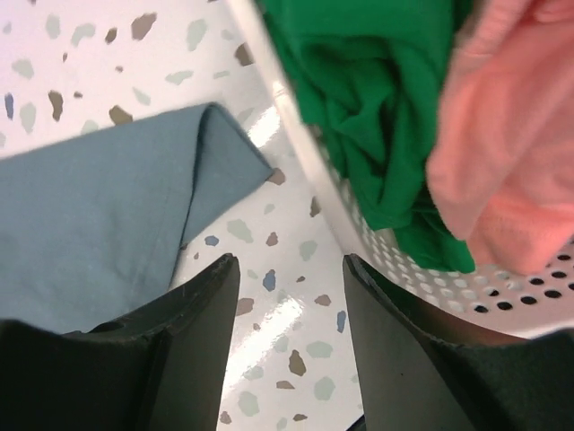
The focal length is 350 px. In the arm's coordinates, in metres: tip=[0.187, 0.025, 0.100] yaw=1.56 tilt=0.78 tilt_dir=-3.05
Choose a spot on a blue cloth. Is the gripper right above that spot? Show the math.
Blue cloth: pixel (100, 206)
Spot straight below the gripper: (306, 234)
Offset right in the image: about -0.145 m
Offset up in the image: about 0.018 m
Image right, in the arm's axes = (cos(yaw), sin(yaw)) = (cos(1.56), sin(1.56)) = (0.011, 1.000)
Image up, in the arm's axes = (-sin(yaw), cos(yaw)) = (-1.000, 0.011)
Move = offset right * image right + offset up * image up = -0.145 * (0.011, 1.000) + 0.018 * (-1.000, 0.011) = (-0.020, -0.145) m
New position = tip + move = (0.187, 0.025) + (-0.020, -0.145) = (0.167, -0.120) m
Distance to move = sqrt((-0.020)^2 + (-0.145)^2) = 0.146 m
Lined up (within 0.02 m)? 0.146 >= 0.02, so no
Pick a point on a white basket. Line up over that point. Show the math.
White basket: pixel (485, 294)
Spot straight below the gripper: (306, 234)
Offset right in the image: about 0.100 m
Offset up in the image: about -0.025 m
Image right, in the arm's axes = (cos(yaw), sin(yaw)) = (cos(1.56), sin(1.56)) = (0.011, 1.000)
Image up, in the arm's axes = (-sin(yaw), cos(yaw)) = (-1.000, 0.011)
Move = offset right * image right + offset up * image up = 0.100 * (0.011, 1.000) + (-0.025) * (-1.000, 0.011) = (0.026, 0.100) m
New position = tip + move = (0.187, 0.025) + (0.026, 0.100) = (0.213, 0.125) m
Distance to move = sqrt(0.026^2 + 0.100^2) = 0.103 m
Lined up before moving (within 0.02 m)? 0.103 >= 0.02, so no
